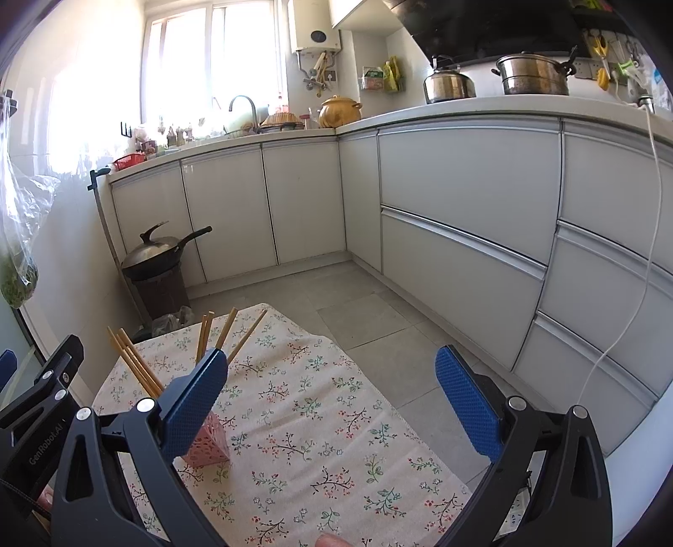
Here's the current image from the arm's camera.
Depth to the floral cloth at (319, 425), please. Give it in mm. Seen from the camera, the floral cloth at (319, 425) lies at a depth of 355 millimetres.
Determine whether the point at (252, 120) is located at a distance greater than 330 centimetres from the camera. No
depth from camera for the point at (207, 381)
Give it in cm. Relative to the camera, the point at (207, 381) sits at a depth of 8.5 centimetres.
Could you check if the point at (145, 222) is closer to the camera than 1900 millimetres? Yes
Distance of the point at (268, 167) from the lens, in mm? The depth of the point at (268, 167) is 1160 millimetres.
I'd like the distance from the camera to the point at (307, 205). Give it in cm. The point at (307, 205) has a depth from the camera of 131.7 centimetres.
